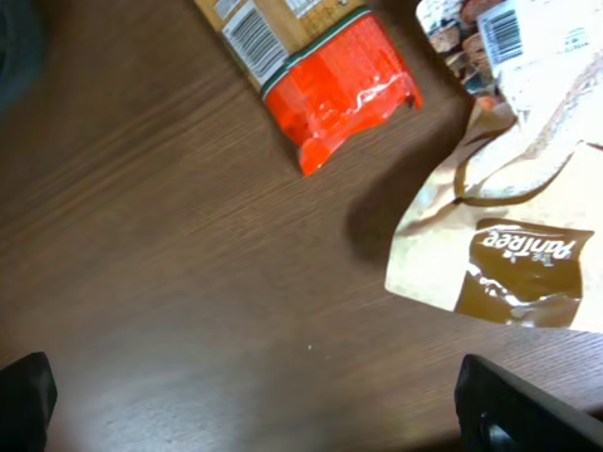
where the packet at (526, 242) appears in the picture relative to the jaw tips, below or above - above
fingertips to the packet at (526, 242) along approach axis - 5.6 in
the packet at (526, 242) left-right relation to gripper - right
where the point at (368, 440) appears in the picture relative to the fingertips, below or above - below
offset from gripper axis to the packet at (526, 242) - right by 6.3 in and down by 1.5 in
